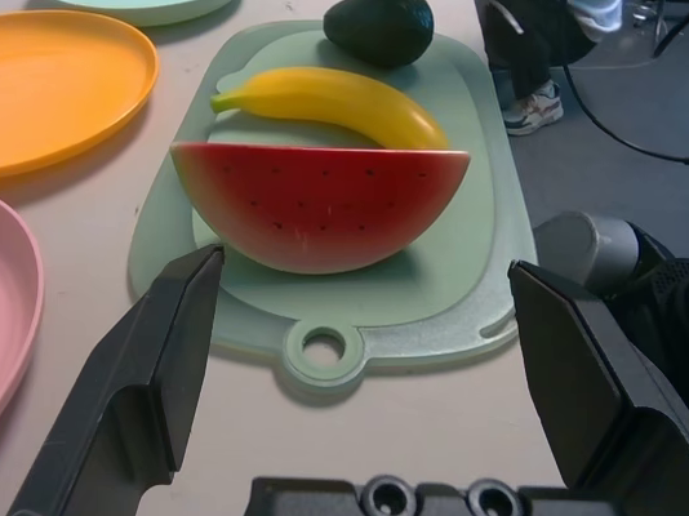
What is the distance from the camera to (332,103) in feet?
1.08

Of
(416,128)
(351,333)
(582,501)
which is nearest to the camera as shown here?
(582,501)

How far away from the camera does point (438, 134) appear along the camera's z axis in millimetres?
308

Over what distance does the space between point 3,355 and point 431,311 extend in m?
0.18

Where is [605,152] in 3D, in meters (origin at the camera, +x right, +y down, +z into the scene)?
(0.772, -0.312, 1.527)

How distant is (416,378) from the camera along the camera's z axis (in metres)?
0.21

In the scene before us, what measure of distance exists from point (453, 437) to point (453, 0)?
45.5cm

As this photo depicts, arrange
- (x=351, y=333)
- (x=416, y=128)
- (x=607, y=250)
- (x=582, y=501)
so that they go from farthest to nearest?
1. (x=607, y=250)
2. (x=416, y=128)
3. (x=351, y=333)
4. (x=582, y=501)

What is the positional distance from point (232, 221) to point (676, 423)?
0.17 meters

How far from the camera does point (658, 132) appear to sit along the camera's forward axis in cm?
159.4

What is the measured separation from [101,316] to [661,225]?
1445 mm

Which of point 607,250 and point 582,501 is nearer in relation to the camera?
point 582,501

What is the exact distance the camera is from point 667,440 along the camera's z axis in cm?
7.8

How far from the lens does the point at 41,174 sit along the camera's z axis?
0.29 m

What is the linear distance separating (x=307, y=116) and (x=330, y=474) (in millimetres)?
230

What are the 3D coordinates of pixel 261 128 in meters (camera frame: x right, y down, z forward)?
(-0.055, -0.085, 0.332)

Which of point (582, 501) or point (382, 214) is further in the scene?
point (382, 214)

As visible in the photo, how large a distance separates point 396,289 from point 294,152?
0.08m

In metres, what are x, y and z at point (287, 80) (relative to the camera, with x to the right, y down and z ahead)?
(-0.038, -0.117, 0.332)

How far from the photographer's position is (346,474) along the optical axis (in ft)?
0.61

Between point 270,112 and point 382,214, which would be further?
point 270,112

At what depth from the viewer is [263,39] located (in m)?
0.42

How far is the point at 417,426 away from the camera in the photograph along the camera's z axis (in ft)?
0.65
